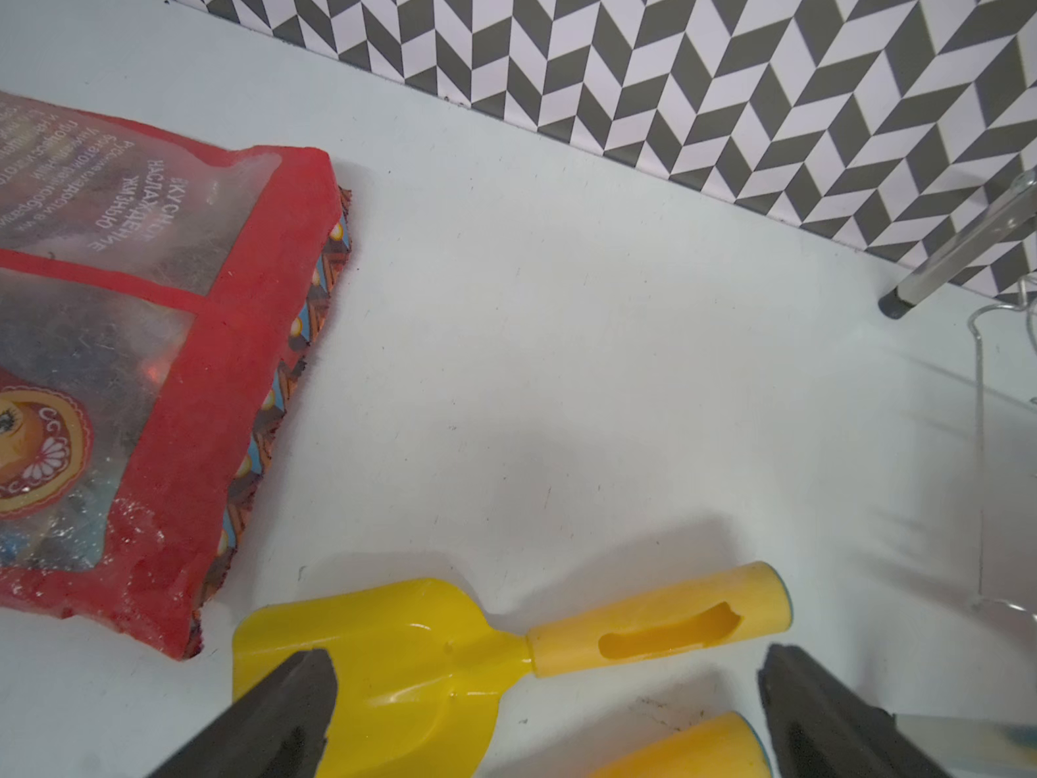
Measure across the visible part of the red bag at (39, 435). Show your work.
Physical span: about 21.4 cm
Edge pixels: (3, 607), (108, 116)
Span in the image = sqrt((108 - 3)^2 + (607 - 116)^2) = 502 px
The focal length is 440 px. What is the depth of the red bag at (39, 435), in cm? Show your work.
Distance = focal length * physical span / span in the image = 440 * 21.4 / 502 = 18.8 cm
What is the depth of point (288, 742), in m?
0.078
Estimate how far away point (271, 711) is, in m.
0.073
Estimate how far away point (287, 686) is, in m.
0.078
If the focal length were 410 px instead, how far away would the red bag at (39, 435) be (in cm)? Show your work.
Distance = focal length * physical span / span in the image = 410 * 21.4 / 502 = 17.5 cm
